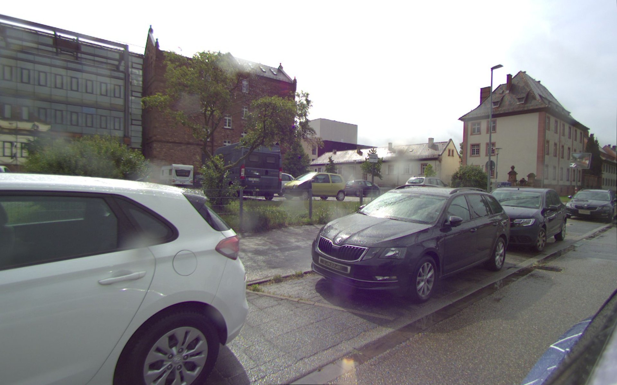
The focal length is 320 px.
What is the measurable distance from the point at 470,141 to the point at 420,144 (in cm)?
1088

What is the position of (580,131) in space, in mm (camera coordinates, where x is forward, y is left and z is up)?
(54004, -46717, 9360)

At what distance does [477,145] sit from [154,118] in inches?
1863

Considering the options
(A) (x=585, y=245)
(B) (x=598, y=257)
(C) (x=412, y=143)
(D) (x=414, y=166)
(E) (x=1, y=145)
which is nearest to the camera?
(B) (x=598, y=257)

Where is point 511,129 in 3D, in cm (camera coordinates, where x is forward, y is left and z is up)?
(4587, -2981, 828)

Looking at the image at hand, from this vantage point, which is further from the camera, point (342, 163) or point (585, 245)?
point (342, 163)

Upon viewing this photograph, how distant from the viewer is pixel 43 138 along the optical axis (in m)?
34.9

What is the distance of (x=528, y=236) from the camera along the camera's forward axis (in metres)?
7.49

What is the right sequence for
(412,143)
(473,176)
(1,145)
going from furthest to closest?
1. (412,143)
2. (1,145)
3. (473,176)

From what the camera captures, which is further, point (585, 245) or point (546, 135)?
point (546, 135)

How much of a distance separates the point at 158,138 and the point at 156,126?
4.66 ft

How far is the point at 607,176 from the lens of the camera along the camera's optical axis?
6948 centimetres

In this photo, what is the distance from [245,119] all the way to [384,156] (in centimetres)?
5838

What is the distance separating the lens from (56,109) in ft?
116

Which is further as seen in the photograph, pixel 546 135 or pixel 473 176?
pixel 546 135

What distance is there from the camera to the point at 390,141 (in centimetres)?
6551

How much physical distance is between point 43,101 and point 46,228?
43.8 metres

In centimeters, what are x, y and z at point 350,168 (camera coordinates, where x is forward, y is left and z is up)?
(7147, -1025, 431)

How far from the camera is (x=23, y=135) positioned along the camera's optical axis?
1329 inches

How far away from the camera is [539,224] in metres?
7.43

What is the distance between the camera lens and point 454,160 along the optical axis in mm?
56690

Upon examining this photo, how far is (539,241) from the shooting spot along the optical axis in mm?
7645

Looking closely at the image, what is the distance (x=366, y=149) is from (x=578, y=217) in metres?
56.7
